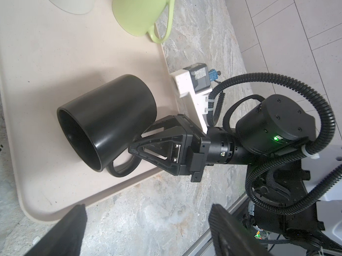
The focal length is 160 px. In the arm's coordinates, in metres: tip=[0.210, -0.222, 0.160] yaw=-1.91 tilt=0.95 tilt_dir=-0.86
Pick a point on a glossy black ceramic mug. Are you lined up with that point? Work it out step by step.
Glossy black ceramic mug: at (108, 111)
Where the gripper would land, going straight down: (78, 193)
Offset right in the image ~ 0.002 m
Offset up in the image ~ 0.080 m
Image right, in the arm's axes = (cos(yaw), sin(yaw)) = (cos(-1.91), sin(-1.91)) = (-0.333, -0.943)
Image up, in the arm's axes = (-sin(yaw), cos(yaw)) = (0.943, -0.333)
Move = offset right * image right + offset up * image up = 0.002 * (-0.333, -0.943) + 0.080 * (0.943, -0.333) = (0.075, -0.029) m
Goal = tip + move = (0.210, -0.222) + (0.075, -0.029) = (0.285, -0.251) m
Distance to move = sqrt(0.075**2 + (-0.029)**2) = 0.080 m
Lined up (within 0.02 m)? 0.080 >= 0.02, so no
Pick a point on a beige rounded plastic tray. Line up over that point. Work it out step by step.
Beige rounded plastic tray: at (34, 75)
Where the gripper would land, going straight down: (78, 193)
Offset right in the image ~ -0.070 m
Offset up in the image ~ 0.135 m
Image right, in the arm's axes = (cos(yaw), sin(yaw)) = (cos(-1.91), sin(-1.91)) = (-0.333, -0.943)
Image up, in the arm's axes = (-sin(yaw), cos(yaw)) = (0.943, -0.333)
Move = offset right * image right + offset up * image up = -0.070 * (-0.333, -0.943) + 0.135 * (0.943, -0.333) = (0.151, 0.021) m
Goal = tip + move = (0.210, -0.222) + (0.151, 0.021) = (0.361, -0.201) m
Distance to move = sqrt(0.151**2 + 0.021**2) = 0.152 m
Lined up before moving (within 0.02 m)? 0.152 >= 0.02, so no
